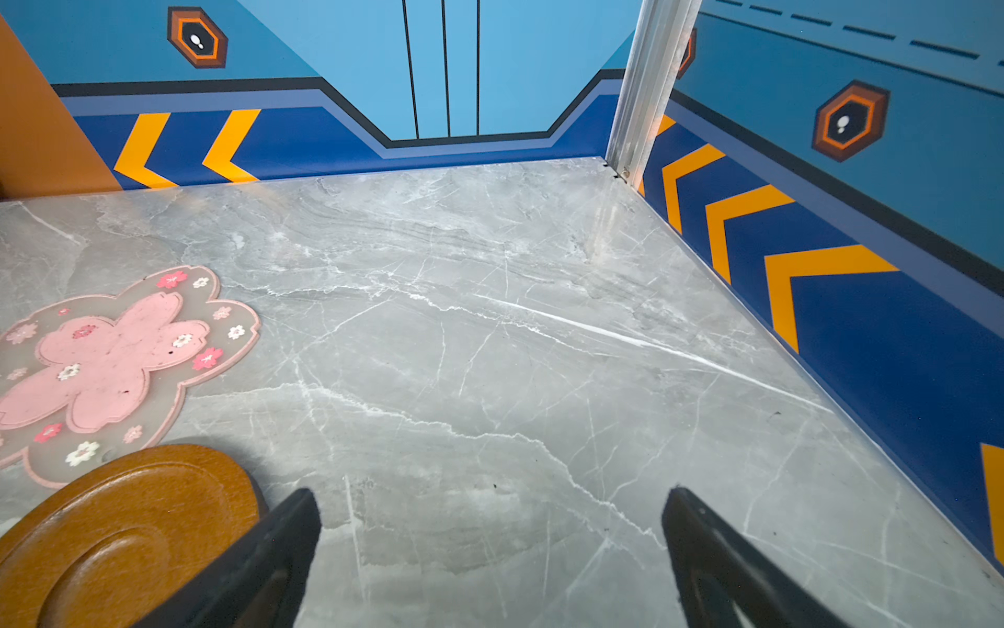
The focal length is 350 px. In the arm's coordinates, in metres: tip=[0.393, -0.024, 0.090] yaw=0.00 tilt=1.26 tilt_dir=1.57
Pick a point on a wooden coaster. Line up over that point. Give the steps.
Wooden coaster: pixel (110, 546)
Where the gripper would land: (482, 573)
Offset right in the picture ≈ -0.159 m
Offset up in the picture ≈ 0.008 m
Picture right, in the arm's axes = (cos(yaw), sin(yaw)) = (cos(0.00), sin(0.00)) = (1.000, 0.000)
Picture up, in the arm's axes = (-sin(yaw), cos(yaw)) = (0.000, 1.000)
Move = offset right × picture right + offset up × picture up = -0.159 × (1.000, 0.000) + 0.008 × (0.000, 1.000) = (-0.159, 0.008) m
Goal = tip + move = (0.393, -0.024) + (-0.159, 0.008) = (0.234, -0.016) m
Distance to move = √((-0.159)² + 0.008²) = 0.159 m
Already lined up (within 0.02 m)? 0.159 ≥ 0.02, so no
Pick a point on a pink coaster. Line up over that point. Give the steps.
Pink coaster: pixel (102, 358)
Where the gripper would land: (482, 573)
Offset right in the picture ≈ -0.235 m
Offset up in the picture ≈ 0.102 m
Picture right, in the arm's axes = (cos(yaw), sin(yaw)) = (cos(0.00), sin(0.00)) = (1.000, 0.000)
Picture up, in the arm's axes = (-sin(yaw), cos(yaw)) = (0.000, 1.000)
Move = offset right × picture right + offset up × picture up = -0.235 × (1.000, 0.000) + 0.102 × (0.000, 1.000) = (-0.235, 0.102) m
Goal = tip + move = (0.393, -0.024) + (-0.235, 0.102) = (0.158, 0.078) m
Distance to move = √((-0.235)² + 0.102²) = 0.256 m
Already lined up (within 0.02 m)? 0.256 ≥ 0.02, so no
